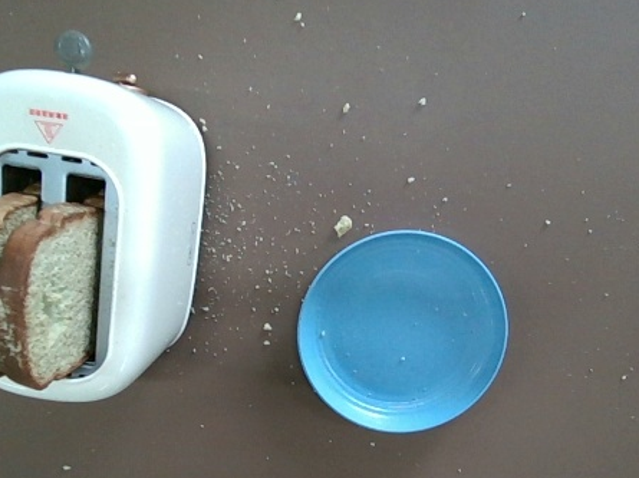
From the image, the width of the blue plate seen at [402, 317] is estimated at 196 mm.
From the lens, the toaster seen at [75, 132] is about 344 mm away.
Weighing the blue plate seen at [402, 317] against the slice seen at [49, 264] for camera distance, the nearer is the slice.
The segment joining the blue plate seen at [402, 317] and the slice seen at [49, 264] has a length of 322 mm.
